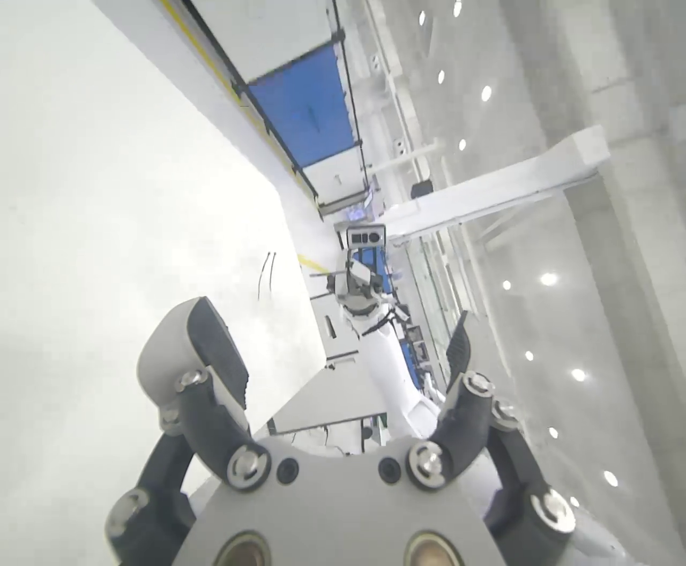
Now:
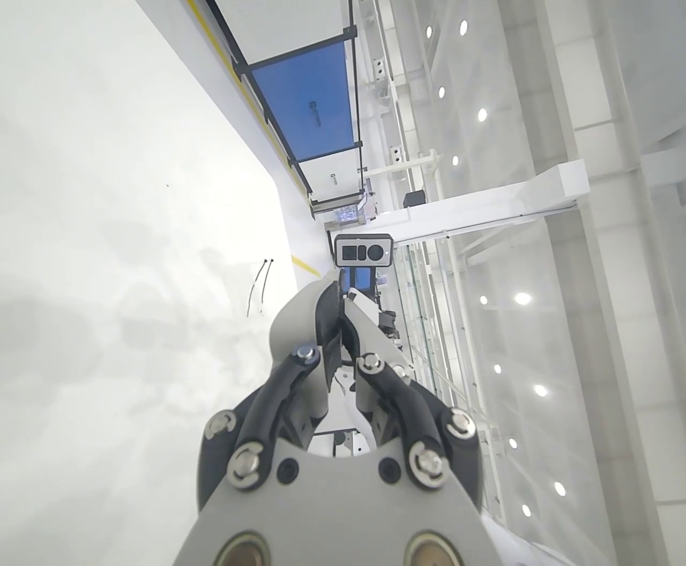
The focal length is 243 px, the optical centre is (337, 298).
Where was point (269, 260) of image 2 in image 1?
[272, 253]
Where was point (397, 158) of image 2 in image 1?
[402, 151]
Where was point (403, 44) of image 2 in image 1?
[397, 36]
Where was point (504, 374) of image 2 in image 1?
[536, 361]
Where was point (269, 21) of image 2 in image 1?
[261, 38]
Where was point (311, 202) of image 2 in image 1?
[318, 206]
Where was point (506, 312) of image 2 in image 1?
[532, 296]
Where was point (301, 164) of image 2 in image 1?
[305, 169]
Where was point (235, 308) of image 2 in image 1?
[242, 298]
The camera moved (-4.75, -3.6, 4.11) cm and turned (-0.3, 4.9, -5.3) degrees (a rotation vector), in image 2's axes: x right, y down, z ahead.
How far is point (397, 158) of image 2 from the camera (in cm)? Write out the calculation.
In image 1: (402, 151)
Lens distortion: small
Without the rotation = (402, 151) rotated by (0.3, -4.9, 5.3) degrees = (393, 158)
Shift in x = 393 - 397 = -4 px, too small to triangulate
Depth by eye: about 456.2 cm
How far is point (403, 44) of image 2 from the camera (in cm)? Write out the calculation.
In image 1: (397, 36)
Lens distortion: small
Without the rotation = (397, 36) rotated by (0.3, -4.9, 5.3) degrees = (399, 44)
Shift in x = 399 - 403 = -4 px, too small to triangulate
Depth by eye: about 435.5 cm
